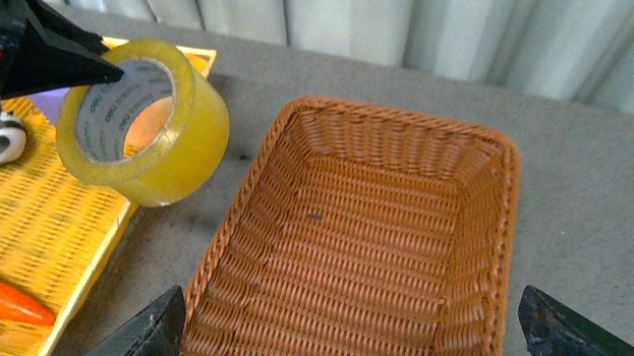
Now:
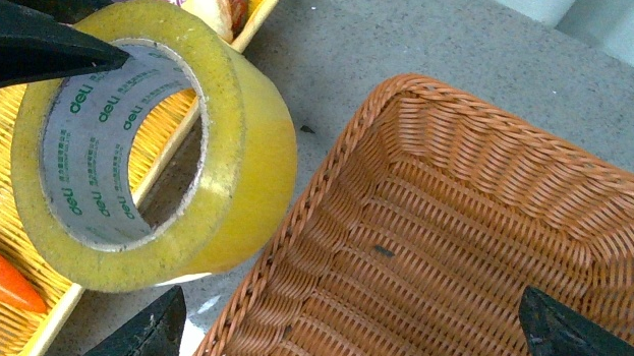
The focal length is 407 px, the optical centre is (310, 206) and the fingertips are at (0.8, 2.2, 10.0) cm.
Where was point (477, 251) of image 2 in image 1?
[380, 201]
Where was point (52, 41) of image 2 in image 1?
[88, 57]
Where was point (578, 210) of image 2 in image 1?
[437, 156]
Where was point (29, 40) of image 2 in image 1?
[78, 55]
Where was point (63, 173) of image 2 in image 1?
[88, 143]
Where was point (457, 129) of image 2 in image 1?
[344, 125]
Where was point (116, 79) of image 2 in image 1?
[115, 92]
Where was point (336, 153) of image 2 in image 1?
[263, 149]
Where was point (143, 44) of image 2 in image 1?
[133, 60]
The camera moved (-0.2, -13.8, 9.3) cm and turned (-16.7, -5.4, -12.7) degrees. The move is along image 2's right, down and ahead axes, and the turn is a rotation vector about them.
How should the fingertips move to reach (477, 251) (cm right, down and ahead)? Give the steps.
In image 1: (380, 201)
Lens distortion: small
Without the rotation = (380, 201) rotated by (16.7, 5.4, 12.7) degrees = (437, 99)
Disparity in y = 99 - 251 = -152 px
Pixels from centre = 99 - 206 = -107 px
Depth = (focal length · move down - pixels from centre · move ahead) / disparity = (407 · (-13.8) - (-107) · 9.3) / (-152) = (-5616.6 - (-995.1)) / (-152) = -4621.5 / (-152) = 30.4 cm
Right of the camera = (x - centre x) · depth / focal length = (477 - 310) · 30.4 / 407 = 12.5 cm
Down from the camera = (y - centre y) · depth / focal length = (251 - 206) · 30.4 / 407 = 3.4 cm
From the fingertips = (right, down, depth) - fingertips = (12.5, 3.4, 30.4) - (0.8, 2.2, 10.0) = (11.7, 1.2, 20.4) cm
Between the fingers? no
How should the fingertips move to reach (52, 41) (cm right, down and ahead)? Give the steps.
In image 1: (88, 57)
Lens distortion: small
Without the rotation = (88, 57) rotated by (16.7, 5.4, 12.7) degrees = (156, -138)
Disparity in y = -138 - 41 = -179 px
Pixels from centre = -138 - 206 = -344 px
Depth = (focal length · move down - pixels from centre · move ahead) / disparity = (407 · (-13.8) - (-344) · 9.3) / (-179) = (-5616.6 - (-3199.2)) / (-179) = -2417.4 / (-179) = 13.5 cm
Right of the camera ≈ -8.7 cm
Down from the camera ≈ -5.6 cm
From the fingertips = (right, down, depth) - fingertips = (-8.7, -5.6, 13.5) - (0.8, 2.2, 10.0) = (-9.5, -7.8, 3.5) cm
Between the fingers? no
